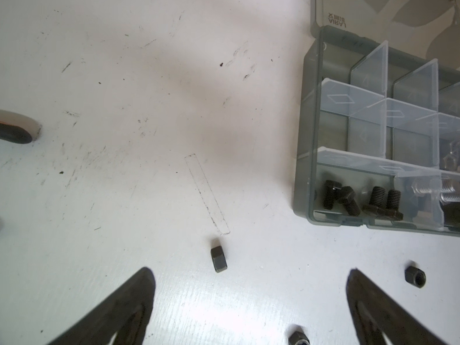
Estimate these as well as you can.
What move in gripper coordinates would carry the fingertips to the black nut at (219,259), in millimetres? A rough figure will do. Left: 31 millimeters, then down: 72 millimeters, then forward: 71 millimeters
